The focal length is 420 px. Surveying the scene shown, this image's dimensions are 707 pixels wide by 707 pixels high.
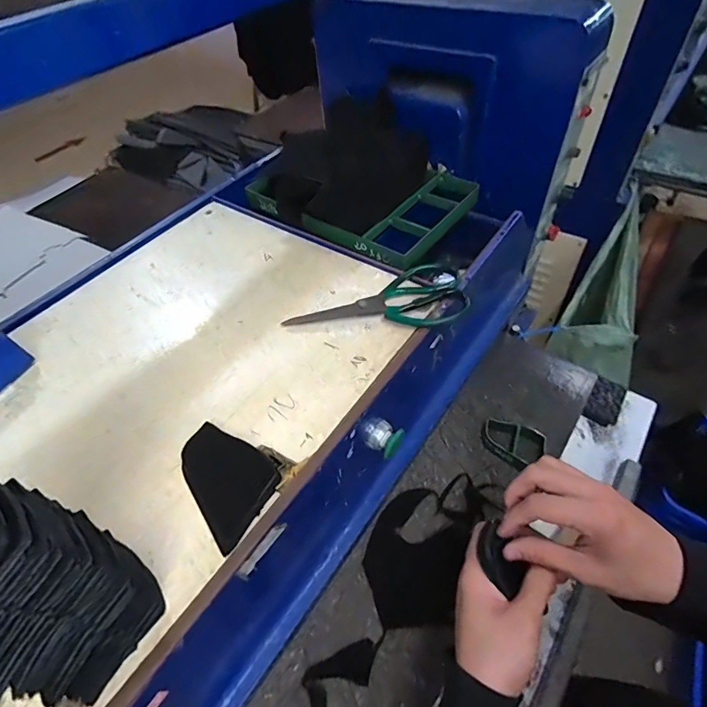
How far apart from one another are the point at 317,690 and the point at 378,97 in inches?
33.82

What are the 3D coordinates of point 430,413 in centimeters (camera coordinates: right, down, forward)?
(11.2, 8.8, 61.7)

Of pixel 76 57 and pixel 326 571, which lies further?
pixel 76 57

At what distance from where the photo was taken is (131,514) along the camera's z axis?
0.37m

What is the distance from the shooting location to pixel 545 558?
33.1 centimetres

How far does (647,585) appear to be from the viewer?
30.1cm

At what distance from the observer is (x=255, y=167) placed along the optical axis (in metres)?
0.73

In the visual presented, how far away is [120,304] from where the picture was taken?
542 mm

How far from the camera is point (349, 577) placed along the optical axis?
23.71 inches

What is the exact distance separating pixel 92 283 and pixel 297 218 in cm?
29.0

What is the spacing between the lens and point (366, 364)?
0.46 m

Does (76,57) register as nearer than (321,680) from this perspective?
No

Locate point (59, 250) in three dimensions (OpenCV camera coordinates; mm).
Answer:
(-925, -325, 1339)

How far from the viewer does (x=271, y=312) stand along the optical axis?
50.9 centimetres

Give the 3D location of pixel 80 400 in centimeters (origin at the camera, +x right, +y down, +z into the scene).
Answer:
(-29.0, 5.0, 44.9)

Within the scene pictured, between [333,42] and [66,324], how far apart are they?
0.62 meters

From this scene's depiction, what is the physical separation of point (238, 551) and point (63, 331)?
0.37m

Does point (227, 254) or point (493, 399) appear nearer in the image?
point (227, 254)

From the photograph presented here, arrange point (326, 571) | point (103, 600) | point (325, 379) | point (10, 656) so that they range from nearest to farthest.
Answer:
1. point (10, 656)
2. point (103, 600)
3. point (325, 379)
4. point (326, 571)

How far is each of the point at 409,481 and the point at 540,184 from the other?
1.694 feet

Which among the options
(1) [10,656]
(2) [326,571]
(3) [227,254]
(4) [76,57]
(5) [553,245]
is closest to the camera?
(1) [10,656]

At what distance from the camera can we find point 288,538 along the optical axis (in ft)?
1.75

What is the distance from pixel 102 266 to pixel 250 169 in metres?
0.29
